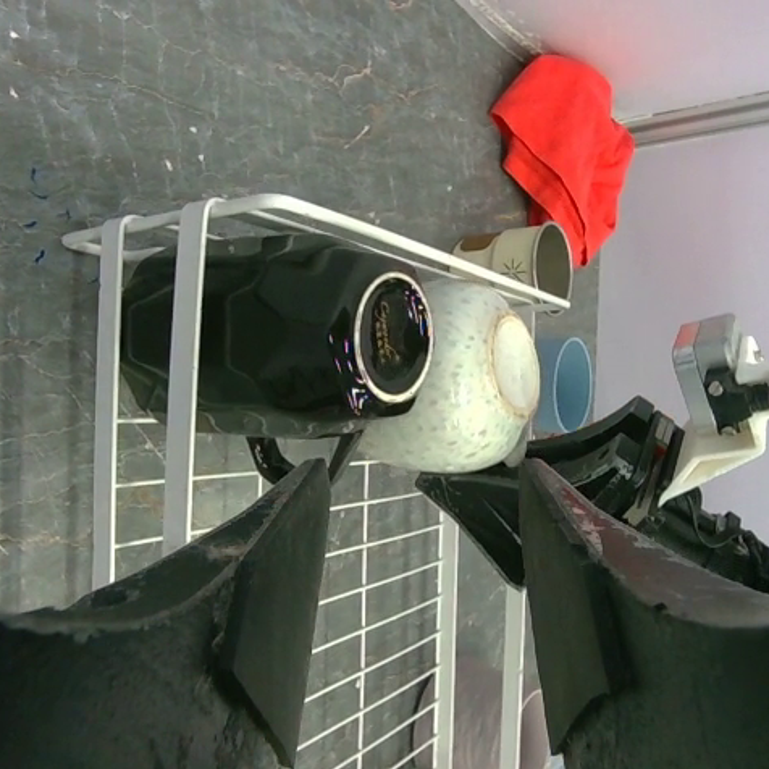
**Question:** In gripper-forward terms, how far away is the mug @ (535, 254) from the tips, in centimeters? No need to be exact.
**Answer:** I'd say 31 centimeters.

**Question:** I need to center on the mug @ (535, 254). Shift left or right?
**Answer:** Looks like right.

